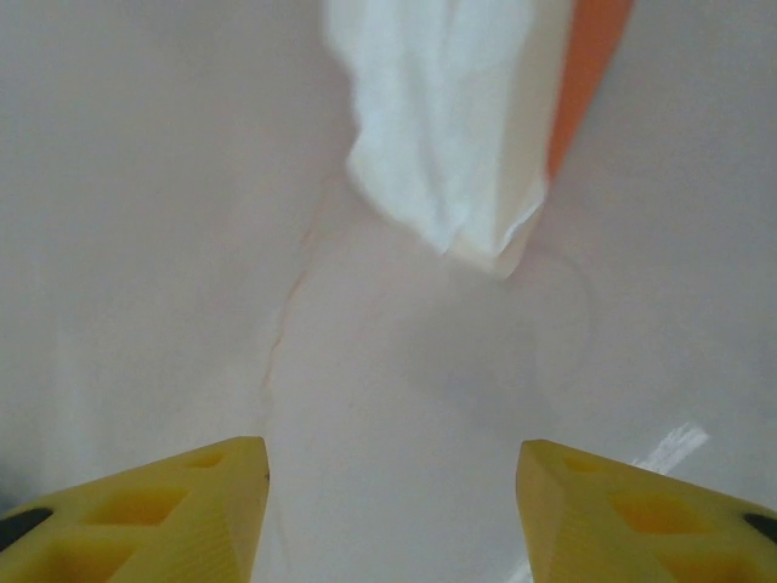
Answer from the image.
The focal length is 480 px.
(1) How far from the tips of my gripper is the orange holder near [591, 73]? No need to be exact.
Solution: approximately 18 cm
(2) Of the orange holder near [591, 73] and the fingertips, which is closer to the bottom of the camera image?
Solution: the fingertips
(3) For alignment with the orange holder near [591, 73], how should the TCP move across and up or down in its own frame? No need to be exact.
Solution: right: 8 cm, up: 6 cm
